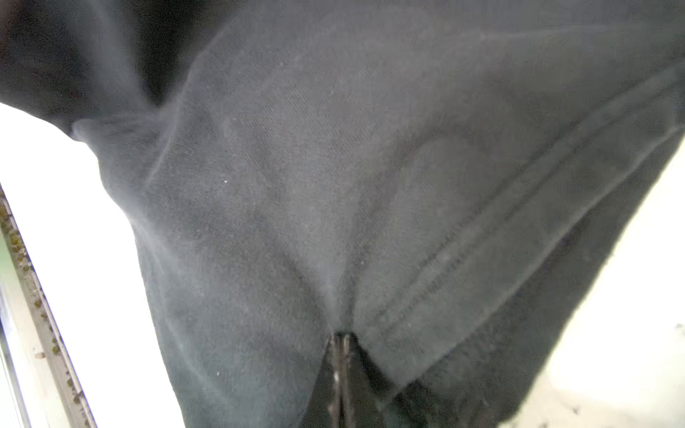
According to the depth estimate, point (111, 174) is 14 cm from the camera.
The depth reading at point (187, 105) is 12 cm.
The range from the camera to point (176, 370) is 12 cm.
